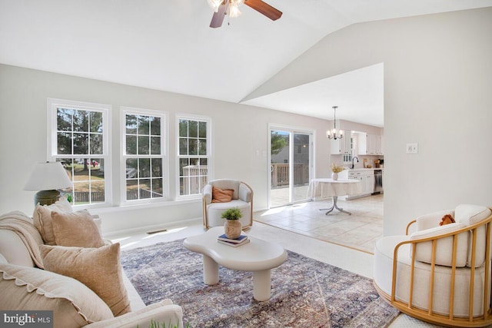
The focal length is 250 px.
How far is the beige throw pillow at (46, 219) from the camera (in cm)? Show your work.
Edges: (52, 203), (52, 245)
True size ≈ 29.2 cm
Size in the image = 245 - 203 = 42 px
Distance from the camera = focal length * true size / size in the image = 250 * 29.2 / 42 = 173.8 cm
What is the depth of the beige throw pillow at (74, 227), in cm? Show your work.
Edges: (52, 231), (100, 232)
True size ≈ 33.7 cm
Size in the image = sqrt((100 - 52)^2 + (232 - 231)^2) = 48 px
Distance from the camera = focal length * true size / size in the image = 250 * 33.7 / 48 = 175.5 cm
